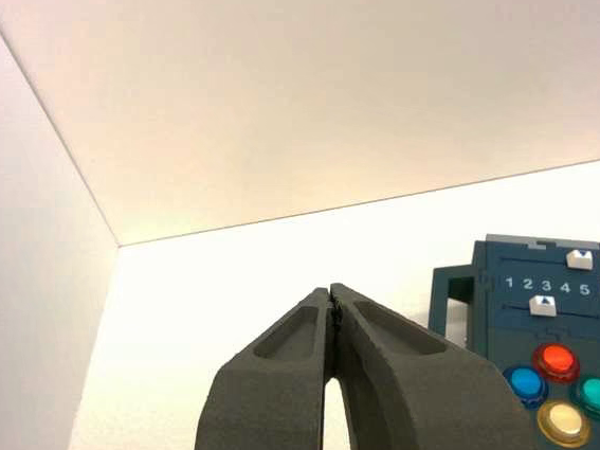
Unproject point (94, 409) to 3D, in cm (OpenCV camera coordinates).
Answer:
(-21.5, 19.3, 47.6)

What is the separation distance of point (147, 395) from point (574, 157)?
61.8cm

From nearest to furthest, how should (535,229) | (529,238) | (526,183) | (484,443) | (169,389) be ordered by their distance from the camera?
(484,443) → (529,238) → (169,389) → (535,229) → (526,183)

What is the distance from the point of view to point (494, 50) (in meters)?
0.516

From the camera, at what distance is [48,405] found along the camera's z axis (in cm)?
44.0

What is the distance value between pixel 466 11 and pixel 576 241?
0.862 feet

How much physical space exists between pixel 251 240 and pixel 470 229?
0.935ft

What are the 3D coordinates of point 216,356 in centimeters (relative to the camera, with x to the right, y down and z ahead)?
(-9.1, 14.4, 50.0)

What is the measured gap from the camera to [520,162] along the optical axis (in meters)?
0.623

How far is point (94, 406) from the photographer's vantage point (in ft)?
1.571

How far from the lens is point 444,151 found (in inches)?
23.56

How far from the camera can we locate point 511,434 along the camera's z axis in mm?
69

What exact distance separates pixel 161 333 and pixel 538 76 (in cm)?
53.7

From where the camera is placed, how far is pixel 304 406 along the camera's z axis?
0.072 m

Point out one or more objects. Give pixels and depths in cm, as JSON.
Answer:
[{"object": "bottom slider", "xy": [541, 306], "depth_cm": 37.1}, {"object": "coloured buttons", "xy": [558, 361], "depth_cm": 34.0}]

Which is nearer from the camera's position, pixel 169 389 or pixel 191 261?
pixel 169 389

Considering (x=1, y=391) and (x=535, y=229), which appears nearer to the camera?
(x=1, y=391)

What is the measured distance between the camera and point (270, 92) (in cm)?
52.3
